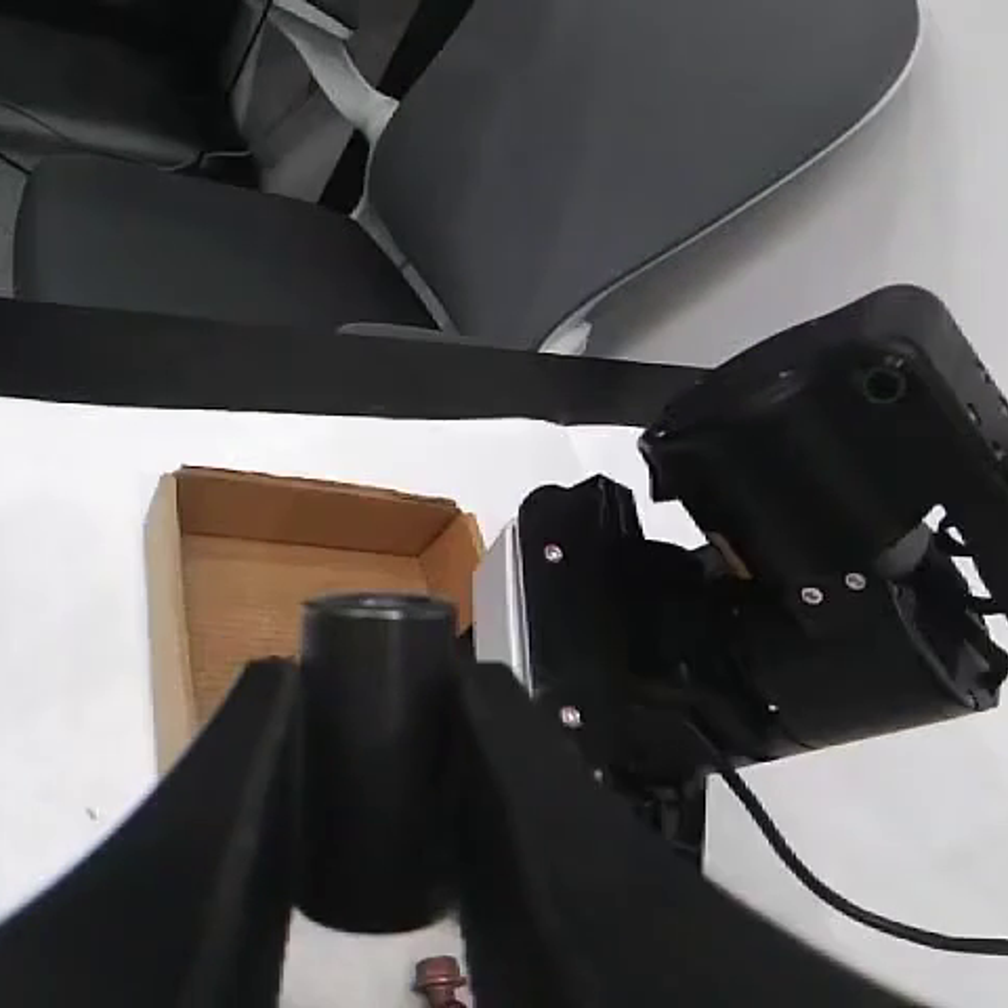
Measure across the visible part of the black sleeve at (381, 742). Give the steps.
Actual size ≈ 3.5 cm
Opposite edges: (381, 593), (381, 933)
Apparent size = 933 - 593 = 340 px
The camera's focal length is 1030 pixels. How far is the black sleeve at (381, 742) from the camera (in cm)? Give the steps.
Depth = focal length * actual size / apparent size = 1030 * 3.5 / 340 = 10.6 cm
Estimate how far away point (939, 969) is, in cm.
50.1
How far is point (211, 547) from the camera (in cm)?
47.8
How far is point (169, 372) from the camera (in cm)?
54.9
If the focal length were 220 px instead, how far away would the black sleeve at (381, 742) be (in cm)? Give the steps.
Depth = focal length * actual size / apparent size = 220 * 3.5 / 340 = 2.3 cm
